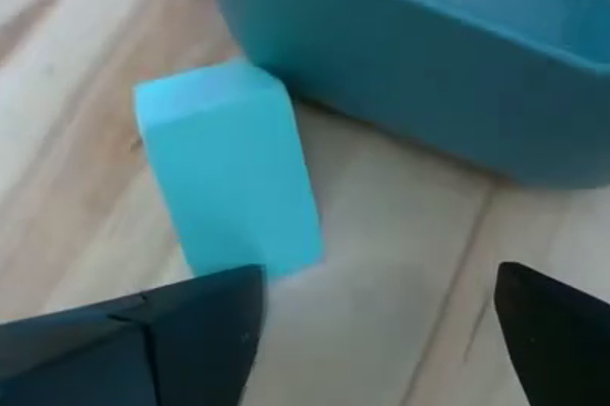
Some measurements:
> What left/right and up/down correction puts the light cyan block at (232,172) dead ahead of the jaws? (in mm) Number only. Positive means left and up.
(+31, +26)
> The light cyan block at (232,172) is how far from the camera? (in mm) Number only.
103
